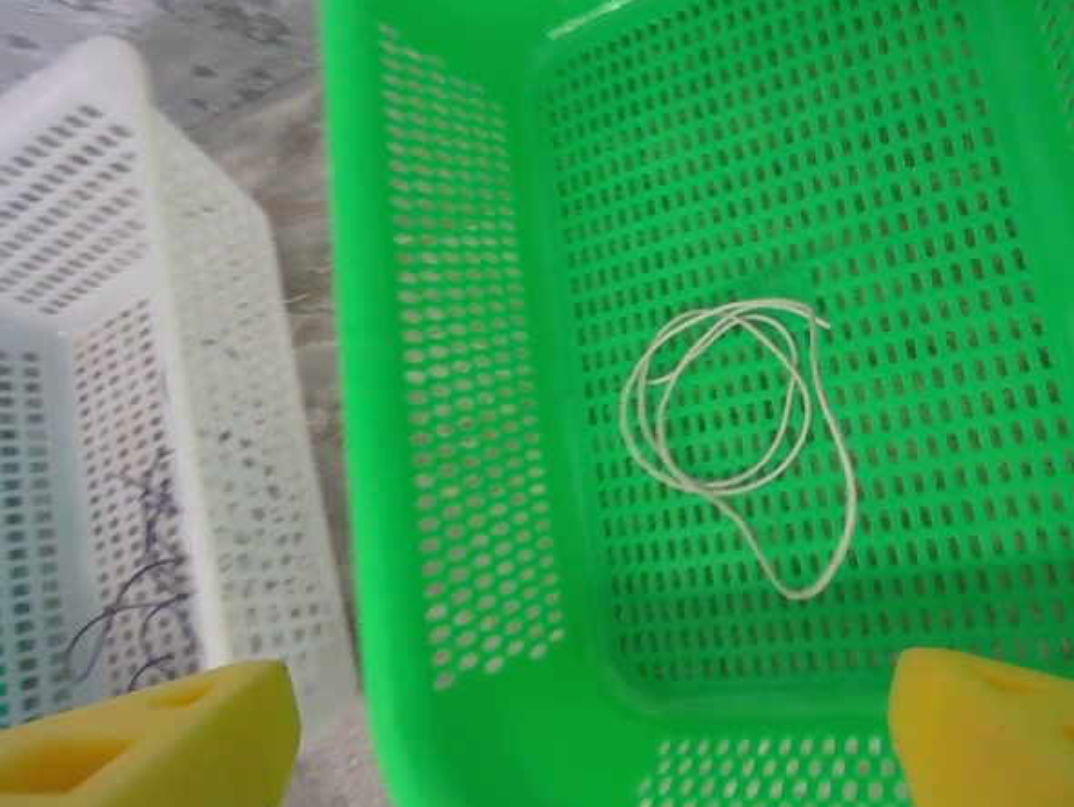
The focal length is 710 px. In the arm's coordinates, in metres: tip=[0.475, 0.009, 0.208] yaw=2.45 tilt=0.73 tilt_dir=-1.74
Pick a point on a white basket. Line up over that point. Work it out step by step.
White basket: pixel (237, 401)
Where the gripper would land: (794, 594)
Error right in the image ≈ -0.210 m
Error up in the image ≈ 0.079 m
Image right, in the arm's axes = (cos(yaw), sin(yaw)) = (cos(2.45), sin(2.45)) = (-0.770, 0.638)
Image up, in the arm's axes = (-sin(yaw), cos(yaw)) = (-0.638, -0.770)
Move = error right × image right + error up × image up = -0.210 × (-0.770, 0.638) + 0.079 × (-0.638, -0.770) = (0.111, -0.195) m
New position = tip + move = (0.475, 0.009) + (0.111, -0.195) = (0.586, -0.186) m
Distance to move = √(0.111² + (-0.195)²) = 0.224 m
Lined up to begin with (within 0.02 m)? 0.224 ≥ 0.02, so no
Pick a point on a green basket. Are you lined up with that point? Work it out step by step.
Green basket: pixel (392, 439)
Where the gripper would land: (794, 594)
Error right in the image ≈ -0.111 m
Error up in the image ≈ 0.053 m
Image right, in the arm's axes = (cos(yaw), sin(yaw)) = (cos(2.45), sin(2.45)) = (-0.770, 0.638)
Image up, in the arm's axes = (-sin(yaw), cos(yaw)) = (-0.638, -0.770)
Move = error right × image right + error up × image up = -0.111 × (-0.770, 0.638) + 0.053 × (-0.638, -0.770) = (0.052, -0.112) m
New position = tip + move = (0.475, 0.009) + (0.052, -0.112) = (0.527, -0.103) m
Distance to move = √(0.052² + (-0.112)²) = 0.123 m
Lined up (within 0.02 m)? 0.123 ≥ 0.02, so no
